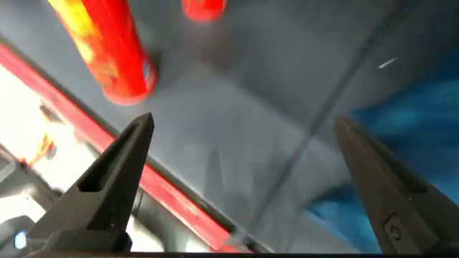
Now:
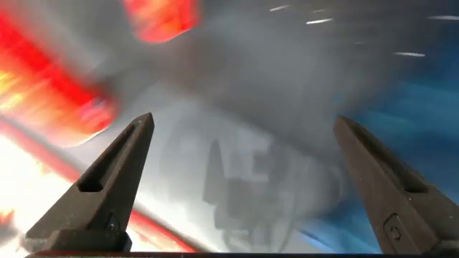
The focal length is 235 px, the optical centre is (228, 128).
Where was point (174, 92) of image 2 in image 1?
[210, 60]
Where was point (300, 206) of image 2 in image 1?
[317, 189]
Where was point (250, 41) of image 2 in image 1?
[291, 25]
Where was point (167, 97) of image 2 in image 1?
[202, 64]
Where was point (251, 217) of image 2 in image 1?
[267, 190]
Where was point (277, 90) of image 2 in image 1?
[311, 76]
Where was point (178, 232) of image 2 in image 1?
[195, 190]
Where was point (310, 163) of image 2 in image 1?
[333, 151]
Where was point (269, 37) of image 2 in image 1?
[311, 24]
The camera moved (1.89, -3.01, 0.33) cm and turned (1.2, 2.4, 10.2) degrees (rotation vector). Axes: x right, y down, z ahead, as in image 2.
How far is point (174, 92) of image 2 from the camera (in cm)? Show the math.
Same point in image 1: (210, 60)
Lens distortion: small
With the camera's turn undone = (210, 60) rotated by (-1.2, -2.4, -10.2) degrees = (189, 70)
Disparity in y = 70 − 92 = -22 px
Pixels from centre = 70 − 128 = -58 px
Depth = (focal length × move down − pixels from centre × move ahead) ÷ disparity = (235 × (-3.01) − (-58) × 0.33) ÷ (-22) = (-707.35 − (-19.14)) ÷ (-22) = -688.21 ÷ (-22) = 31.3 cm
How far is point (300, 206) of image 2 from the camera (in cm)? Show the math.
Same point in image 1: (317, 189)
Lens distortion: small
With the camera's turn undone = (317, 189) rotated by (-1.2, -2.4, -10.2) degrees = (316, 178)
Disparity in y = 178 − 206 = -28 px
Pixels from centre = 178 − 128 = 50 px
Depth = (focal length × move down − pixels from centre × move ahead) ÷ disparity = (235 × (-3.01) − 50 × 0.33) ÷ (-28) = (-707.35 − 16.5) ÷ (-28) = -723.85 ÷ (-28) = 25.9 cm
